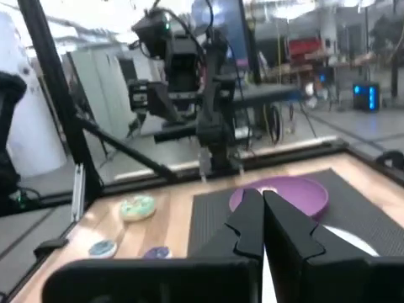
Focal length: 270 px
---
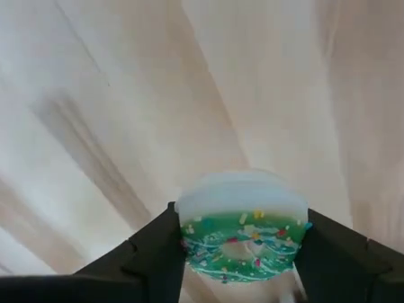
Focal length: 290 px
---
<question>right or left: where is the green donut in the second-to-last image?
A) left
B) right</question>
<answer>A)</answer>
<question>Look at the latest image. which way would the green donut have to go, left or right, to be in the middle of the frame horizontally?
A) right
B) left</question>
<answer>B)</answer>
